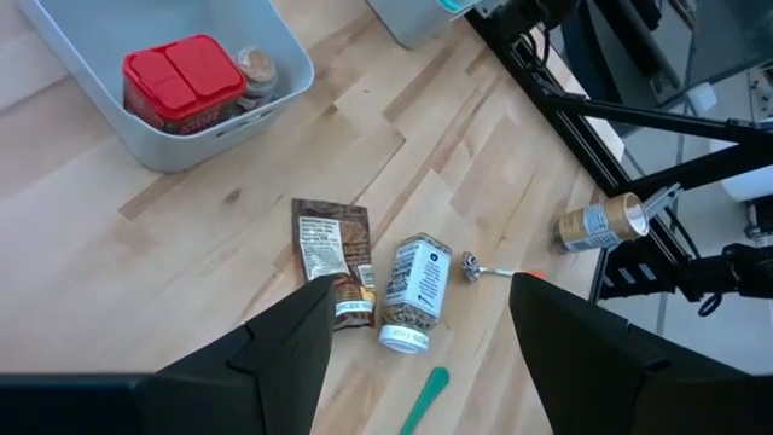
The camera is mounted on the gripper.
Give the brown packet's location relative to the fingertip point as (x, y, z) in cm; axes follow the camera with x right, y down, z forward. (-6.5, -1.2, 25.9)
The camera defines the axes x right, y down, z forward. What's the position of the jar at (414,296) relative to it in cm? (2.2, 6.8, 35.2)
